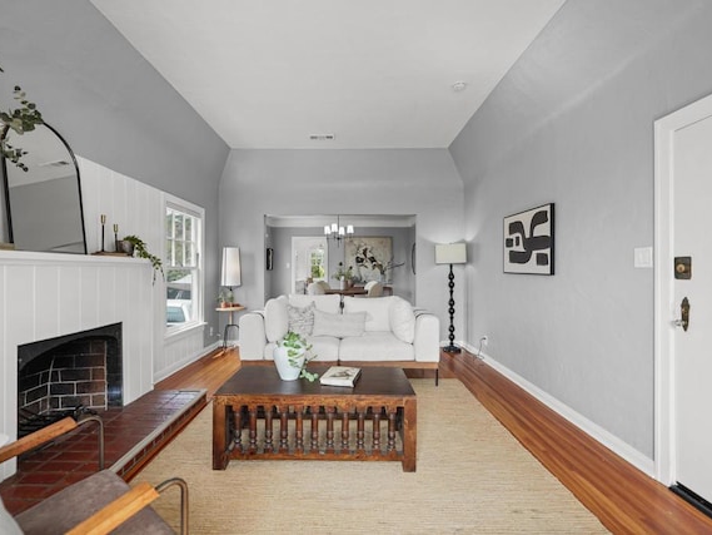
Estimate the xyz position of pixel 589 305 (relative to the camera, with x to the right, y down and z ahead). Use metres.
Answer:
(1.64, 0.26, 2.83)

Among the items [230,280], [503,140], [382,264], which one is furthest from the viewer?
[382,264]

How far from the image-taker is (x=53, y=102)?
99.5 inches

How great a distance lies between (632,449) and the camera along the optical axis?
2390mm

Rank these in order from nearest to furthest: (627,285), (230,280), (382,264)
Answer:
1. (627,285)
2. (230,280)
3. (382,264)

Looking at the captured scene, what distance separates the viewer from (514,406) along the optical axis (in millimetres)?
3348

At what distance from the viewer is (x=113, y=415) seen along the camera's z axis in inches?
111

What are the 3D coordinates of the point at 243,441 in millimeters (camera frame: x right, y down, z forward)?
(-749, 1152, 2595)

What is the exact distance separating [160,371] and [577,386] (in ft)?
12.3

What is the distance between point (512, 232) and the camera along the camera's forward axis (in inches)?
162

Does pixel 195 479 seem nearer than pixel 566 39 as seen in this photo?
Yes

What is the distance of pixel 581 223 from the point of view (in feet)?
9.66

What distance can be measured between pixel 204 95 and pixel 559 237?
11.5 ft

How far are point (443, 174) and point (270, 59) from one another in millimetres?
3305

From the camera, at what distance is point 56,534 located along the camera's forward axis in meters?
1.11

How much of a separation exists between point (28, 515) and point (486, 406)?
3034 millimetres

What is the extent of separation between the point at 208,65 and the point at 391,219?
375 cm

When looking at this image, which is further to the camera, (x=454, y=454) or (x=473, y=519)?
(x=454, y=454)

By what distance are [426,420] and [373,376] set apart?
0.67 meters

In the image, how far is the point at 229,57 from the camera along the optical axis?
10.3 feet

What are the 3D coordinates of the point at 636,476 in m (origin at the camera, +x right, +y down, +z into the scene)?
(1.55, 1.16, 2.24)

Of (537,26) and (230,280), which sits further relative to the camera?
(230,280)

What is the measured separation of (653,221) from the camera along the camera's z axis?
2240 millimetres
